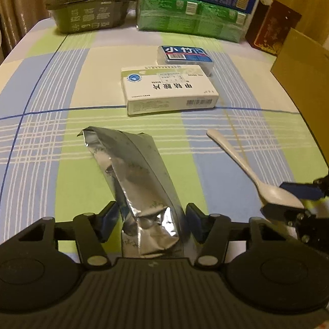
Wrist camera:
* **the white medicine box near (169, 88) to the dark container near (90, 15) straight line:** 28.3 centimetres.
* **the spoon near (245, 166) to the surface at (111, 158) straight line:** 15.6 centimetres.
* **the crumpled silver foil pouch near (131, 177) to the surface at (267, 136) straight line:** 21.8 centimetres.
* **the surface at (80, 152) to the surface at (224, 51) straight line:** 36.7 centimetres.
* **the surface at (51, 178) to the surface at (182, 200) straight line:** 13.3 centimetres.
